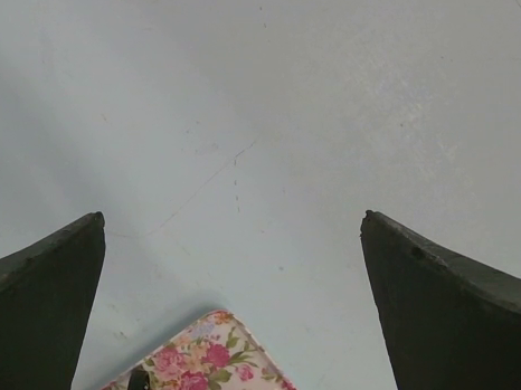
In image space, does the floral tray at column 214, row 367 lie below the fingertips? Yes.
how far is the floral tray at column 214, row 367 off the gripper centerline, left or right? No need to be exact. Around 1 inch left.
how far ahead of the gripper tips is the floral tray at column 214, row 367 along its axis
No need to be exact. The floral tray at column 214, row 367: 2 inches.
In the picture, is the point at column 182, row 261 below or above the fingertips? The point at column 182, row 261 appears below the fingertips in the picture.
